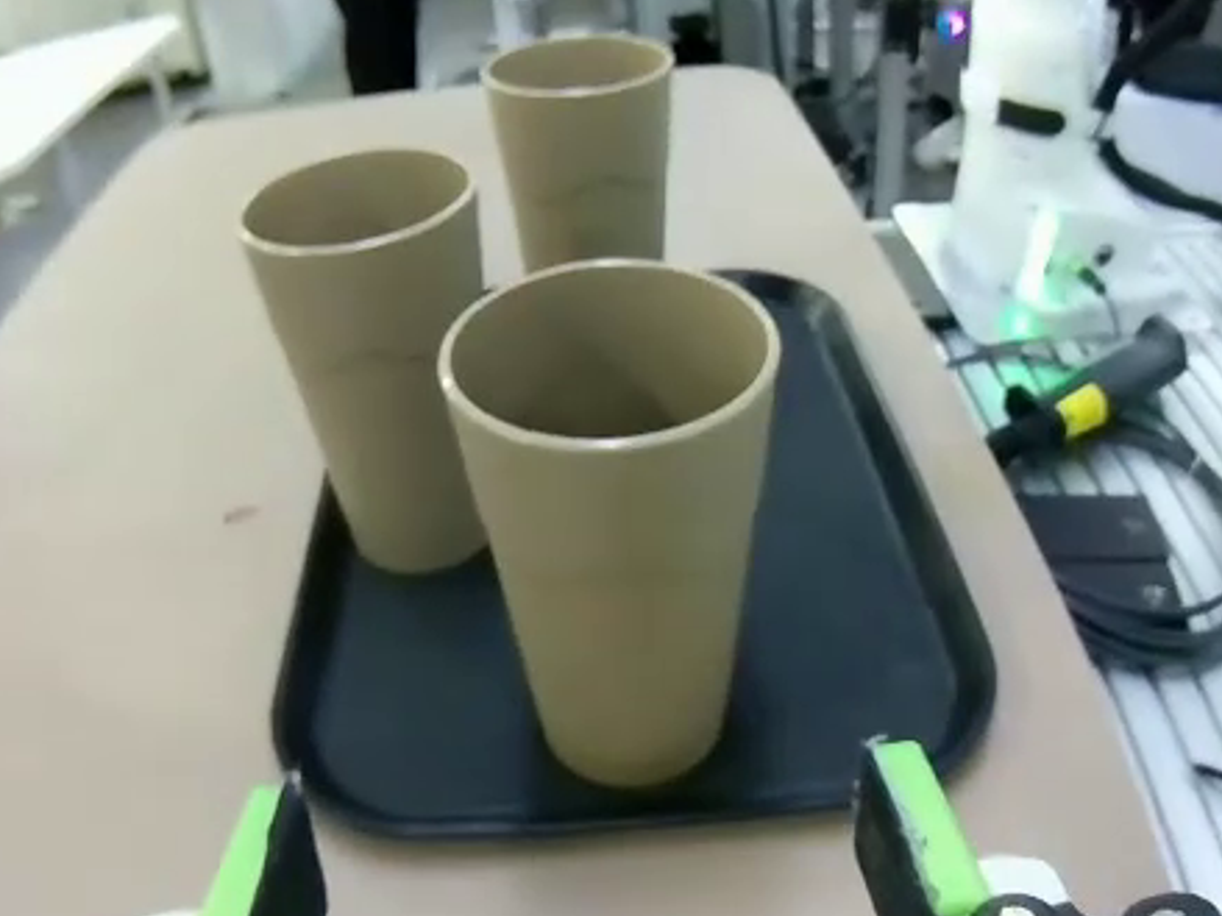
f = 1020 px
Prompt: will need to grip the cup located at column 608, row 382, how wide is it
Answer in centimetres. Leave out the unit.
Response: 7.1

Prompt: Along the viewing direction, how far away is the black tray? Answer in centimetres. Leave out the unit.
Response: 36.4

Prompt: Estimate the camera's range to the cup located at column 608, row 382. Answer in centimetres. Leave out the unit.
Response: 30.8

